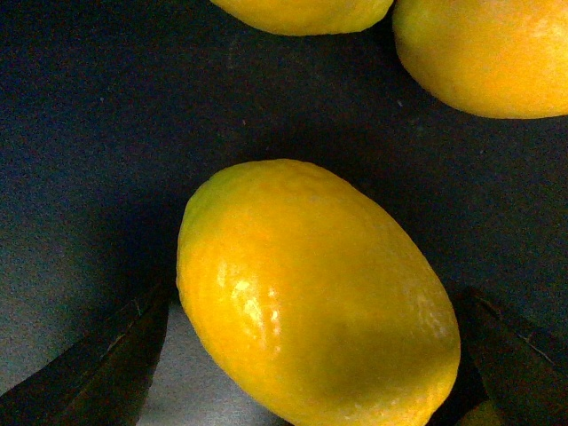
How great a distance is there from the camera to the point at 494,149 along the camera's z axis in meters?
0.14

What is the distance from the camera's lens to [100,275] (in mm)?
101

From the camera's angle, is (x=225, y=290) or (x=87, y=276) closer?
(x=225, y=290)

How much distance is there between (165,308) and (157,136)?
0.165ft

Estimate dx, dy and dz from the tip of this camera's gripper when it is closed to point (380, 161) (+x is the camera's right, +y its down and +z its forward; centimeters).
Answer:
(2.6, -4.2, 2.5)

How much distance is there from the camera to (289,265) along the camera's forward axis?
0.07m

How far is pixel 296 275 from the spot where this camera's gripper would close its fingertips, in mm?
35

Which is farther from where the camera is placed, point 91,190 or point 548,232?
point 548,232

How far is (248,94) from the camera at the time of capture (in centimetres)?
11.2

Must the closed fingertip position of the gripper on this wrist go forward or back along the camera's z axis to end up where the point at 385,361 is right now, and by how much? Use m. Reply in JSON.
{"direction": "back", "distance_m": 0.030}

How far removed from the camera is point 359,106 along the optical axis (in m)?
0.12

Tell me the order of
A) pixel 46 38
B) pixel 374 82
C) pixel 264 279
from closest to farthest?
pixel 264 279 < pixel 46 38 < pixel 374 82

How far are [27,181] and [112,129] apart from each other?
2.6 cm

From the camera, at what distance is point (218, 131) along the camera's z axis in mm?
109

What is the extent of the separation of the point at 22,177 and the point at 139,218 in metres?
0.03

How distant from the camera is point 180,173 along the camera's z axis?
10.7 centimetres

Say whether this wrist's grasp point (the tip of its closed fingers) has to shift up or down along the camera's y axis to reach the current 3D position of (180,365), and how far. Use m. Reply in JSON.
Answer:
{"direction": "down", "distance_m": 0.023}

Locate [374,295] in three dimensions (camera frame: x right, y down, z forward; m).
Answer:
(0.018, 0.016, 0.071)

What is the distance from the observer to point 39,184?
97mm

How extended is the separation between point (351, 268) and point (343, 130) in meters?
0.06

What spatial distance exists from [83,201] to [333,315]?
77 millimetres

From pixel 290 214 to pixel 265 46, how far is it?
0.226 ft

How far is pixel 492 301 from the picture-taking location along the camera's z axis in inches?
3.59

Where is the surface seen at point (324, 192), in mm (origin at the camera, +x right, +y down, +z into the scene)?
(9, -5, 77)

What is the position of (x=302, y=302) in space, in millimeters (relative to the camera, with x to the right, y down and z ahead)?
(3, 16, 67)

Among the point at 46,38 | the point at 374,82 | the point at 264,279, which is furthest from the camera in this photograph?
the point at 374,82
